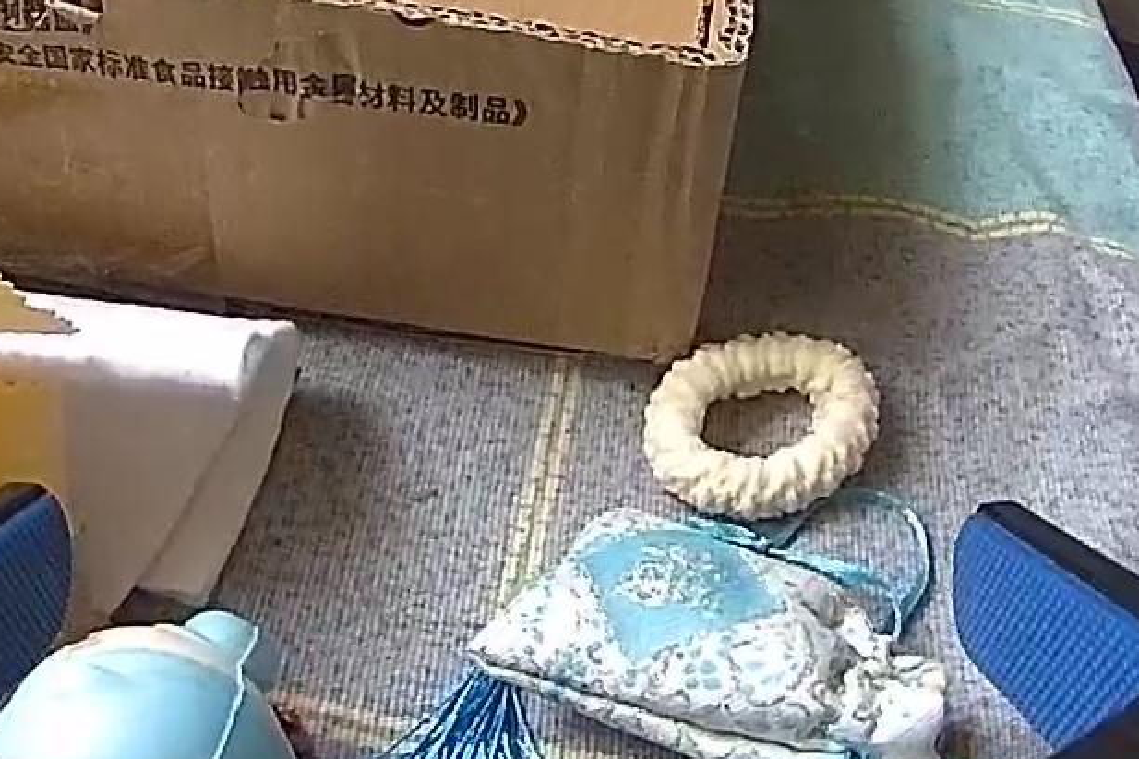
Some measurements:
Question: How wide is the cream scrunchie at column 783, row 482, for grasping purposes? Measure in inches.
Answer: 1.8

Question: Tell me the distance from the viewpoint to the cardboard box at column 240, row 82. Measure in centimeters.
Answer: 24.6

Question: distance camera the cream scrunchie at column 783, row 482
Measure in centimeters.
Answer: 24.9

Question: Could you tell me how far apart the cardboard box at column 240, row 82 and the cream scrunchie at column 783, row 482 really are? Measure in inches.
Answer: 4.9

